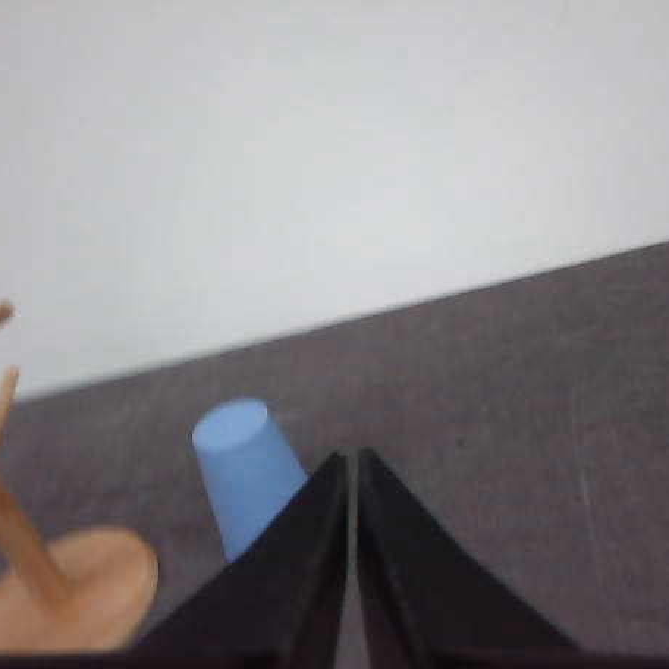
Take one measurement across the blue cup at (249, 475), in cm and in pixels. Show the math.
Physical size ≈ 6.6 cm
Edge pixels: (207, 488), (297, 462)
Size in pixels = √((297 − 207)² + (488 − 462)²) = 94 px
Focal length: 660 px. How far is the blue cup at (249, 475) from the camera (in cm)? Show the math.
Distance from the camera = focal length × physical size / size in pixels = 660 × 6.6 / 94 = 46.3 cm
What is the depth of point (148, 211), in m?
0.778
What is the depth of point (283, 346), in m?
0.807
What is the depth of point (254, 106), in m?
0.726
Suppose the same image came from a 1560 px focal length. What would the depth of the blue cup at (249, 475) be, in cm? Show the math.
Distance from the camera = focal length × physical size / size in pixels = 1560 × 6.6 / 94 = 109.5 cm
